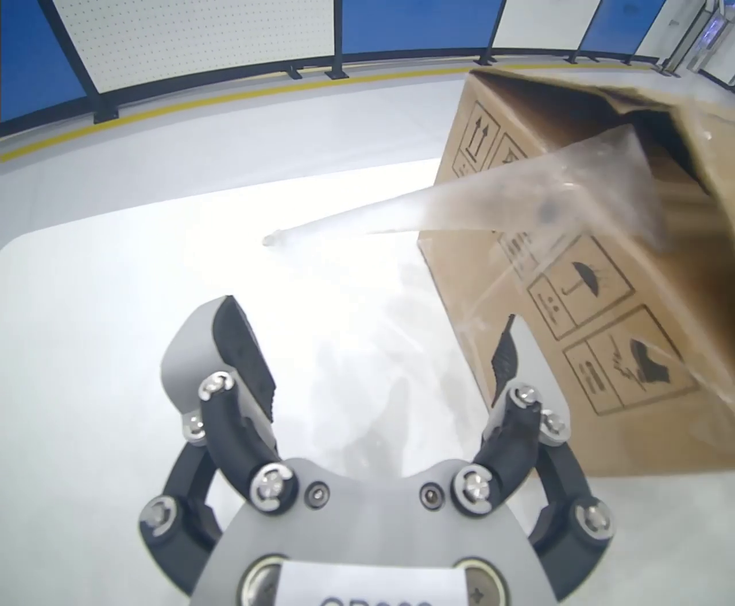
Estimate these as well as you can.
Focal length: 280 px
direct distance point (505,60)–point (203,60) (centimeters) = 249.7
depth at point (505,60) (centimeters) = 236.6
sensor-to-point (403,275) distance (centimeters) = 28.2
